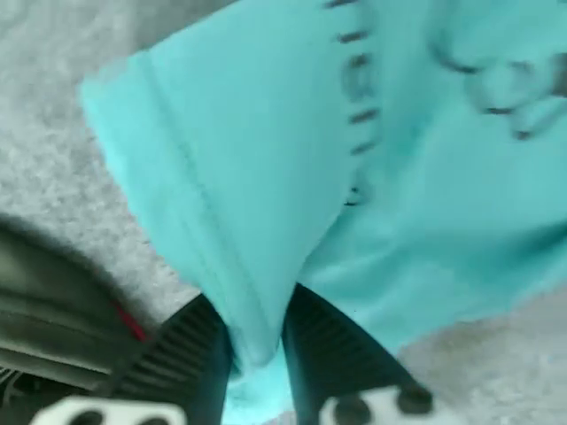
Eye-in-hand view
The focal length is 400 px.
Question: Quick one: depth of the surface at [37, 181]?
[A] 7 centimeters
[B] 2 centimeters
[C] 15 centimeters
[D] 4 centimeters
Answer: [C] 15 centimeters

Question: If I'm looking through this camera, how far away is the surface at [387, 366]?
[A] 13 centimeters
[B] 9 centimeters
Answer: [B] 9 centimeters

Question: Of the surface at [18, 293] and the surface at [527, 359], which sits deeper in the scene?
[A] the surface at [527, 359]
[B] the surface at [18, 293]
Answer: [A] the surface at [527, 359]

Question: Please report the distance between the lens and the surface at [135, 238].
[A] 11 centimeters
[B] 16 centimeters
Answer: [B] 16 centimeters

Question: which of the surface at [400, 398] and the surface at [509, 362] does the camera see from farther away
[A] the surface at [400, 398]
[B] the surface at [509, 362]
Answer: [B] the surface at [509, 362]

